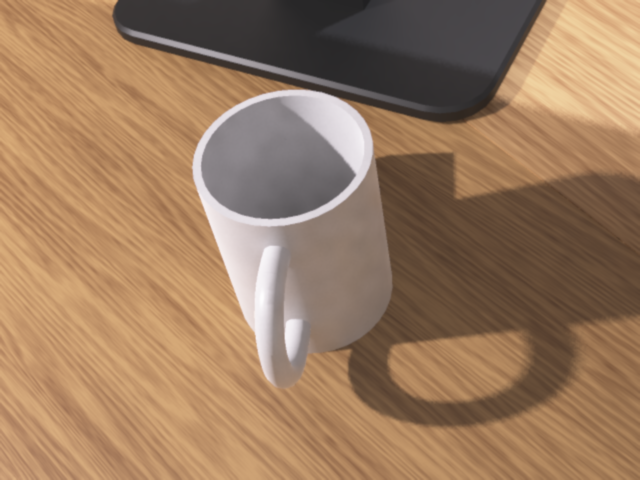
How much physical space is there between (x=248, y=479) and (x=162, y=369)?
6.3 cm

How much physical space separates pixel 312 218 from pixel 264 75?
0.182 metres

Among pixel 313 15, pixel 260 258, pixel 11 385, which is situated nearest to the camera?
pixel 260 258

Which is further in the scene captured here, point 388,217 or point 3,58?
point 3,58

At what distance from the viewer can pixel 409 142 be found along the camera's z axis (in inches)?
18.20

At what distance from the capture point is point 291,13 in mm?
514

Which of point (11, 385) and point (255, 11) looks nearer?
point (11, 385)

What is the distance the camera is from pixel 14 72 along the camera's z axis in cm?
53.4

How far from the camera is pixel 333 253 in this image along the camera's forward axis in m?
0.352

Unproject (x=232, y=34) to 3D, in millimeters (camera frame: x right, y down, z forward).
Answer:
(-45, -107, 511)

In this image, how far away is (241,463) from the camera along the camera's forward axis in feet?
1.229

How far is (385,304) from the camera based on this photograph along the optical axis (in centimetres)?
40.5

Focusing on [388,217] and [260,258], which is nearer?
[260,258]

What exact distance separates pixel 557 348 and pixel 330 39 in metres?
0.203

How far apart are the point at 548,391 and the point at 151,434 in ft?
0.509

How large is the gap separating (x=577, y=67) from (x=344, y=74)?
11.3 cm

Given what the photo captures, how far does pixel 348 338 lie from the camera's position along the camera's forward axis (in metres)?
0.397

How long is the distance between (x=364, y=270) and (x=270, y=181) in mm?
61

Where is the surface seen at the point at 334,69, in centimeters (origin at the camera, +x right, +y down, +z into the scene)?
(0.7, -8.4, 48.4)

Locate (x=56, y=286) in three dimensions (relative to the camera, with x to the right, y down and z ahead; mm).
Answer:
(-118, 21, 440)

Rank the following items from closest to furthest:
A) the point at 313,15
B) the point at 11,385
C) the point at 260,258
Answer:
1. the point at 260,258
2. the point at 11,385
3. the point at 313,15

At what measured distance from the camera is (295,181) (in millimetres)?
410

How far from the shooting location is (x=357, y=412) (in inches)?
14.99
